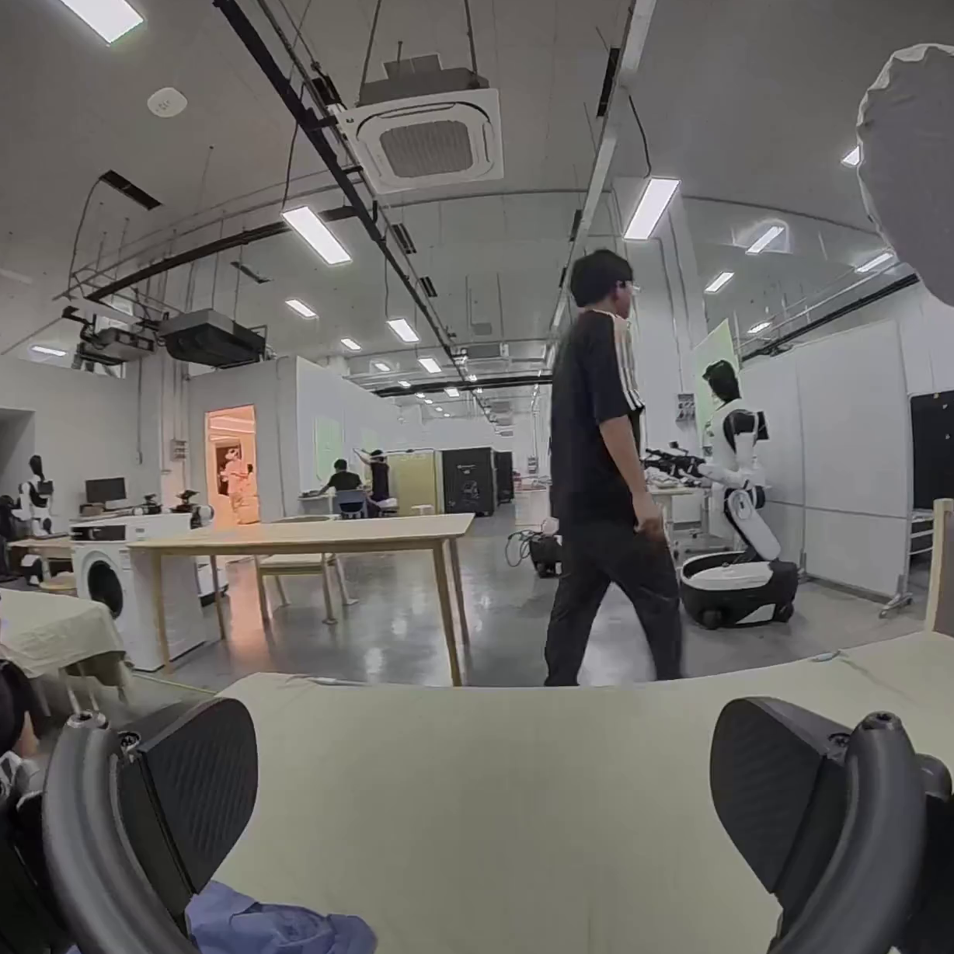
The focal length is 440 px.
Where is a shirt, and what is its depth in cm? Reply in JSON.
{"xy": [595, 390], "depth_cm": 128.3}
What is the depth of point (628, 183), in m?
5.09
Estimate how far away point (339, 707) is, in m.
0.91
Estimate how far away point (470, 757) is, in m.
0.71
